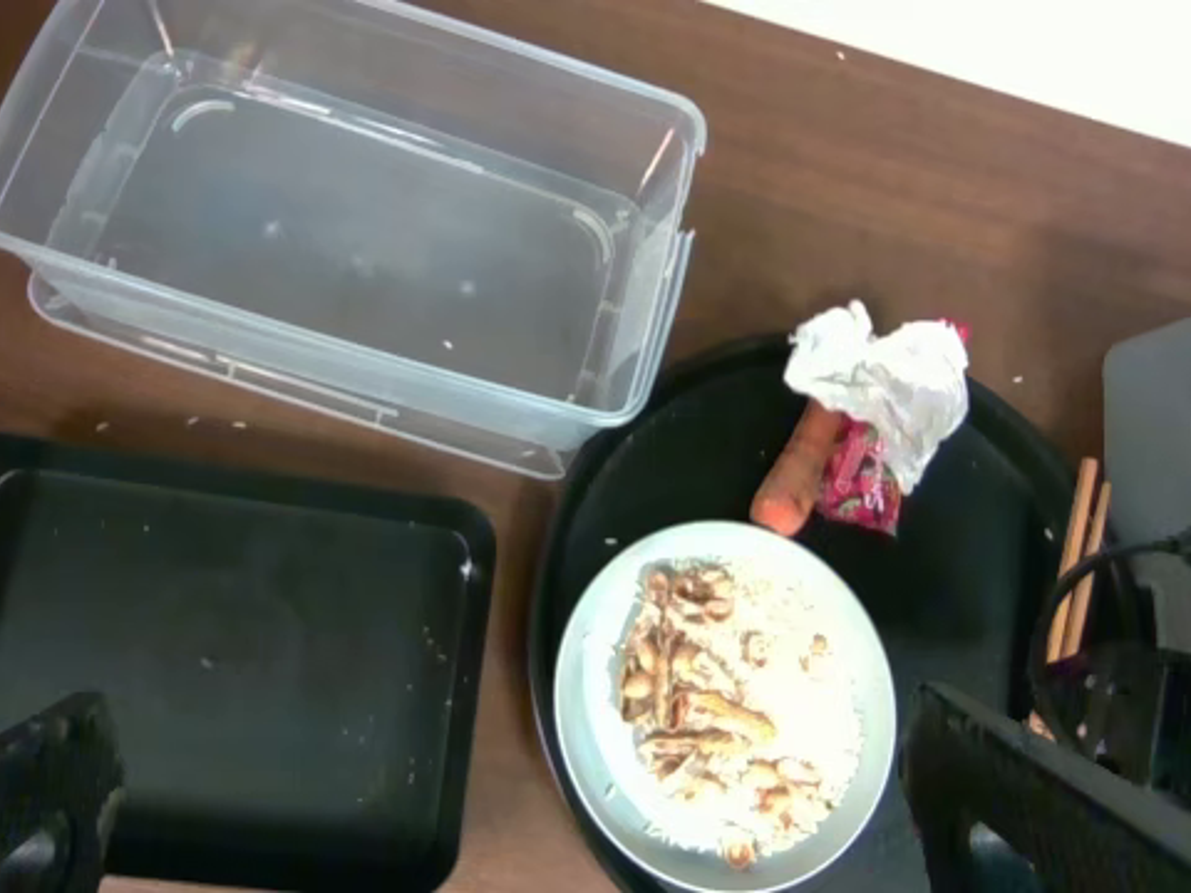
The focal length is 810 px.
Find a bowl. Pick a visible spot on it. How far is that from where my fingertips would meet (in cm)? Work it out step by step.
Where the fingertips would meet: pixel (510, 733), depth ≈ 9.5 cm
Bowl: pixel (611, 780), depth ≈ 41.5 cm
Ahead = object depth - fingertip depth = 41.5 - 9.5 = 32.0 cm
Right of the fingertips ≈ 4.9 cm
Down from the fingertips ≈ 13.8 cm
Total distance = √(ahead² + right² + down²) = √(32.0² + 4.9² + 13.8²) = 35.2 cm
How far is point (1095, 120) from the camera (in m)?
0.60
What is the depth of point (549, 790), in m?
0.42
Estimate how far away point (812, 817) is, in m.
0.42
